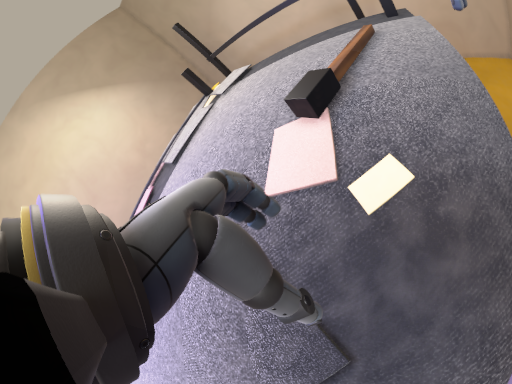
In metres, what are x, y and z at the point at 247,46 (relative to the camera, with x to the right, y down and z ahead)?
(-0.093, -1.596, 1.719)

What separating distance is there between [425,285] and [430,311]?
0.032 metres

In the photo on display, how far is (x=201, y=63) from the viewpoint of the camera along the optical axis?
2.109 metres

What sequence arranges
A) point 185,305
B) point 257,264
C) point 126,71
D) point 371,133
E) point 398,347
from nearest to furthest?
point 257,264 < point 398,347 < point 371,133 < point 185,305 < point 126,71

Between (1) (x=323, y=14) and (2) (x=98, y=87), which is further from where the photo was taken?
(2) (x=98, y=87)

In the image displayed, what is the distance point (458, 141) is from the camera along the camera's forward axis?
170 mm

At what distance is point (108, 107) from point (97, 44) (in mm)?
895

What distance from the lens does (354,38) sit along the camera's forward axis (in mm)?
420

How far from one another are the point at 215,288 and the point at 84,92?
7.550 feet

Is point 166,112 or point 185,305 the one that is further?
point 166,112

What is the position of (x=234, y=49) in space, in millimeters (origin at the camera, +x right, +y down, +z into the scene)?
(-245, -1626, 1798)

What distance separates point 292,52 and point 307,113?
656 millimetres

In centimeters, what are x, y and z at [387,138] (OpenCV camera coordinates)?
(22.0, -8.9, 26.5)

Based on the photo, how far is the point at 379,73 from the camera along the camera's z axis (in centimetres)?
33.9

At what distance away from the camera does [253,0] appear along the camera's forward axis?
3.865ft

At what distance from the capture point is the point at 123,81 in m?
1.572

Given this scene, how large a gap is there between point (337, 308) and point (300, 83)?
0.451 m

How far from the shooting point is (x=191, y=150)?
0.891 metres

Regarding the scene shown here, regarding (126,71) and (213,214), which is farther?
(126,71)

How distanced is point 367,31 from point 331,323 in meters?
0.774

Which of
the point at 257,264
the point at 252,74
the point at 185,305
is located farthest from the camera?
the point at 252,74

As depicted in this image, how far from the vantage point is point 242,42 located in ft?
5.523

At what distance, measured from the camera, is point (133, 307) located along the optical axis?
34 millimetres
